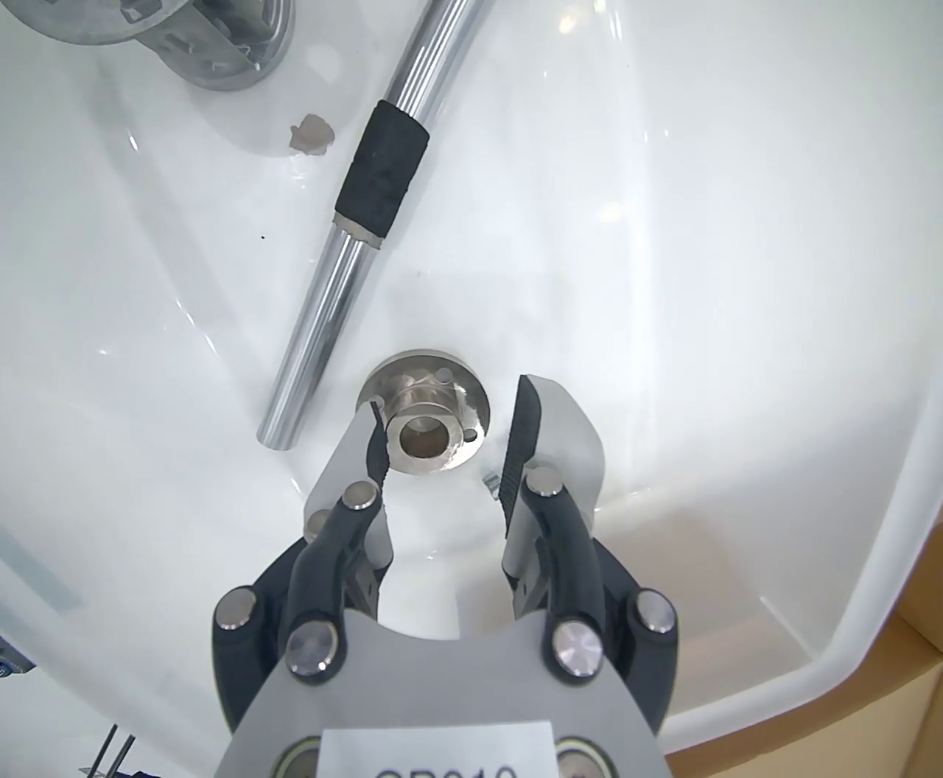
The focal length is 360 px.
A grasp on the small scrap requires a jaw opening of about 14 millimeters.
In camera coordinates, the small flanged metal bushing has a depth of 143 millimeters.
